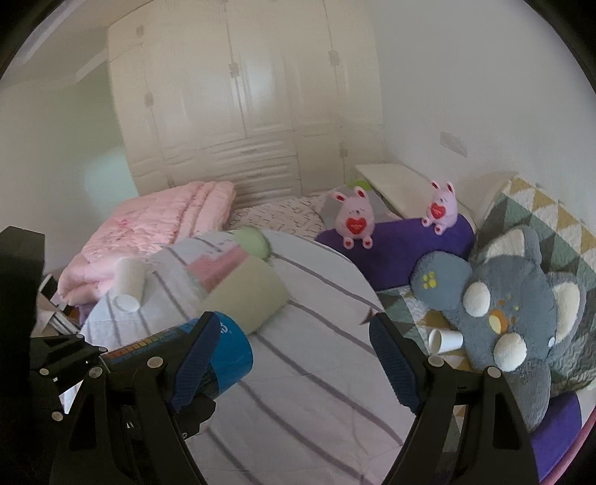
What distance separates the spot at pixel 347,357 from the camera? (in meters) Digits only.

0.238

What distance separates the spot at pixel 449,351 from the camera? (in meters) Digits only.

0.503

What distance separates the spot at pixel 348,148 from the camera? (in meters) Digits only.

1.785

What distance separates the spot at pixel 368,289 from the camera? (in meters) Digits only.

0.324

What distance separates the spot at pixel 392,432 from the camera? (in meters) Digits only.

0.159

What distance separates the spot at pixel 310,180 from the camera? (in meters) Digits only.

1.943

